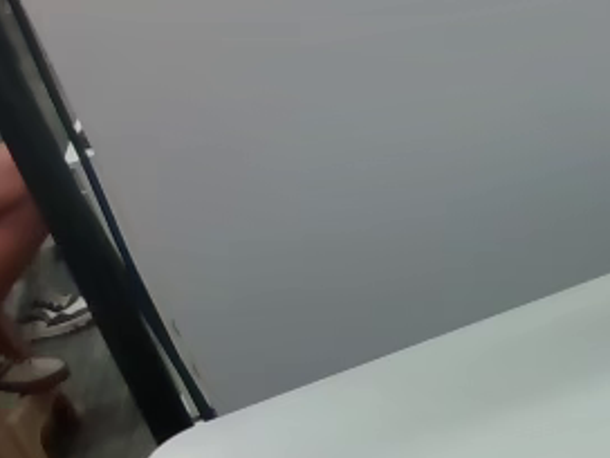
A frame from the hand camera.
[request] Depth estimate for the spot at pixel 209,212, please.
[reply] Around 828 mm.
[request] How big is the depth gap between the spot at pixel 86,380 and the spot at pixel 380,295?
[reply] Around 1870 mm.
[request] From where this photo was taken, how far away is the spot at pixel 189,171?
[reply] Around 820 mm.
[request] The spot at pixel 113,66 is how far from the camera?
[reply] Around 801 mm.
